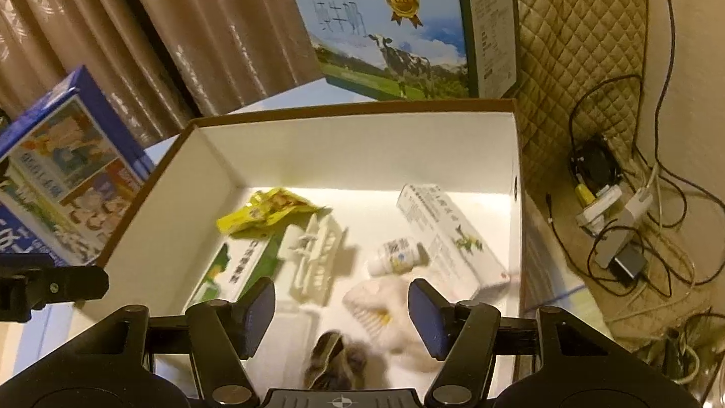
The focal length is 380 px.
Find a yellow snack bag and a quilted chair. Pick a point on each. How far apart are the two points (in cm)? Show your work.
Yellow snack bag: at (267, 212), depth ≈ 38.0 cm
Quilted chair: at (578, 13), depth ≈ 49.1 cm
Gap in the image plane ≈ 58.0 cm
Depth gap = 49.1 − 38.0 = 11.1 cm
Total distance = √(gap in the image plane² + depth gap²) = √(58.0² + 11.1²) = 59.1 cm
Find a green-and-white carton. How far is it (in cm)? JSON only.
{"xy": [236, 271], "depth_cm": 35.0}
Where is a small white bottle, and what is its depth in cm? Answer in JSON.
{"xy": [395, 255], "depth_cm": 32.0}
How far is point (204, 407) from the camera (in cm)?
5.5
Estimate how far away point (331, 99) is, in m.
0.559
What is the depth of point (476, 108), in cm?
28.6
